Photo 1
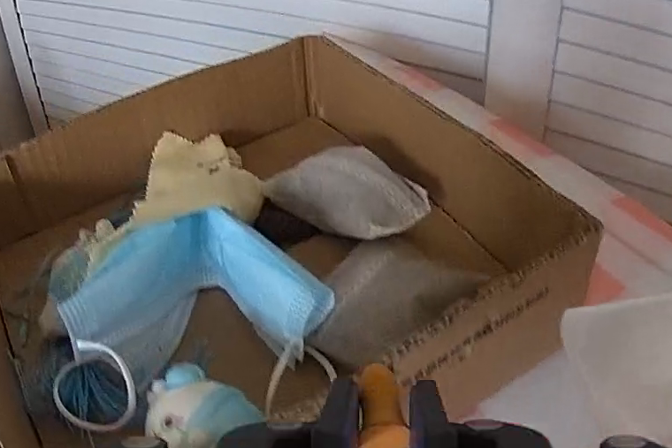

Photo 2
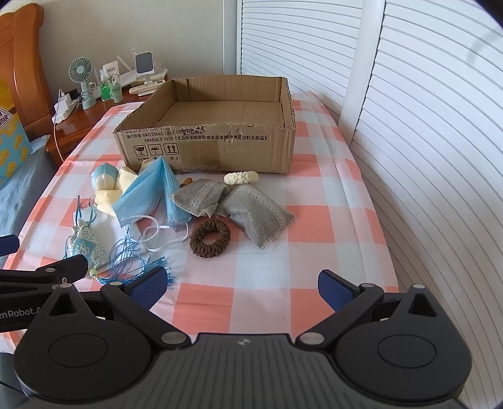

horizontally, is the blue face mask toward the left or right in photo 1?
Left
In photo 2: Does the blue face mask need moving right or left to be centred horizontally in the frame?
Right
